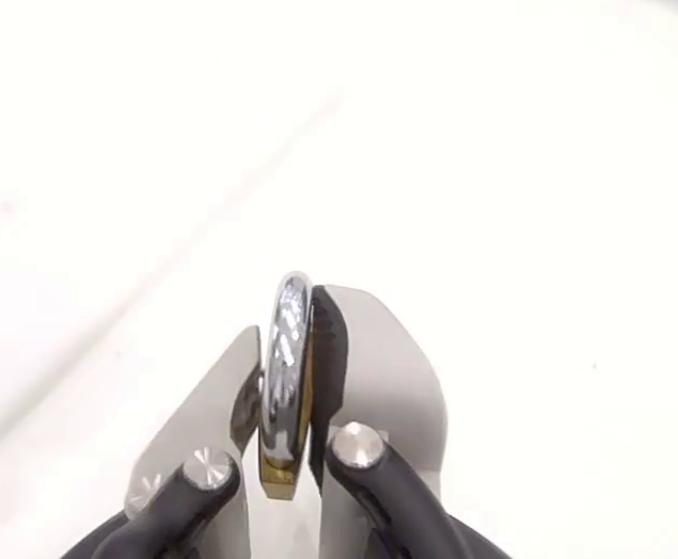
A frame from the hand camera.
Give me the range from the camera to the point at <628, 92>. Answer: around 282 mm
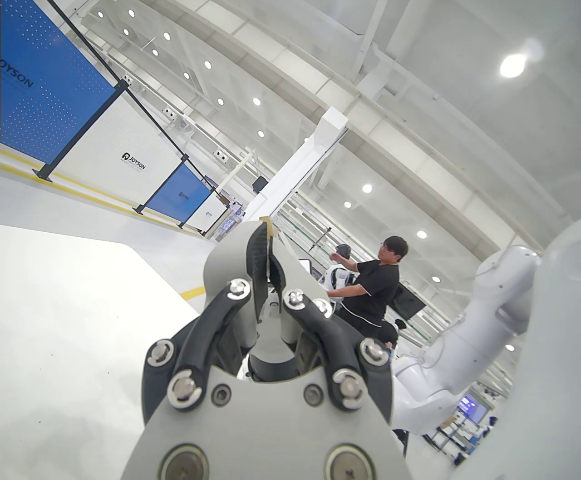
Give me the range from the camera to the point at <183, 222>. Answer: around 4603 mm
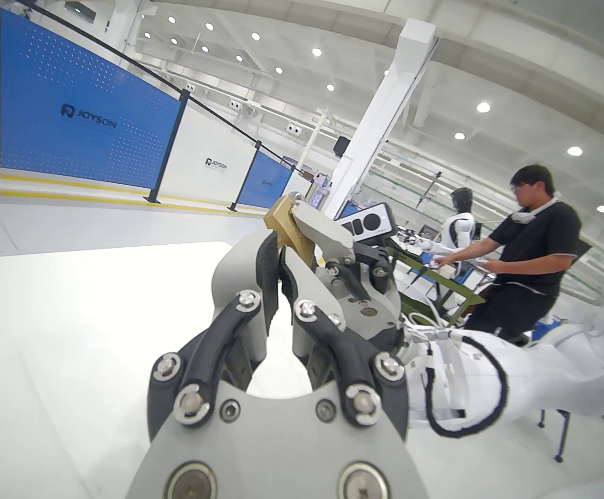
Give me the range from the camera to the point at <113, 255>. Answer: around 424 mm
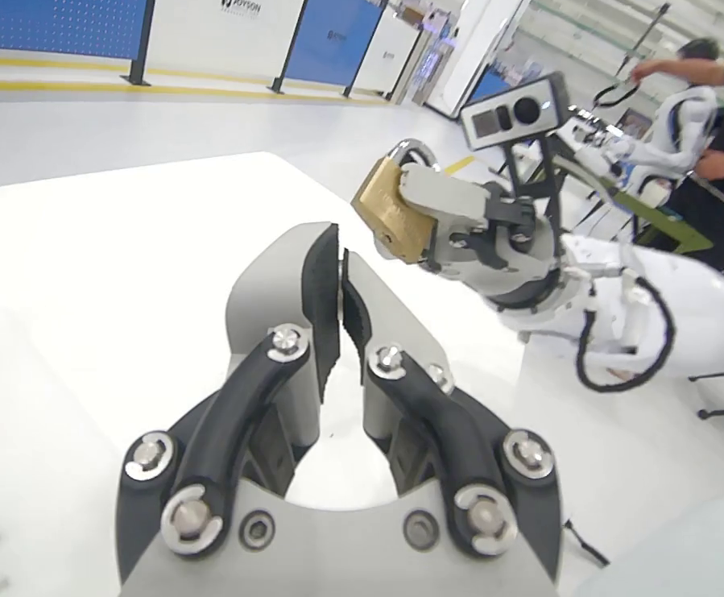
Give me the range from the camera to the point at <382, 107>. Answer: around 4579 mm
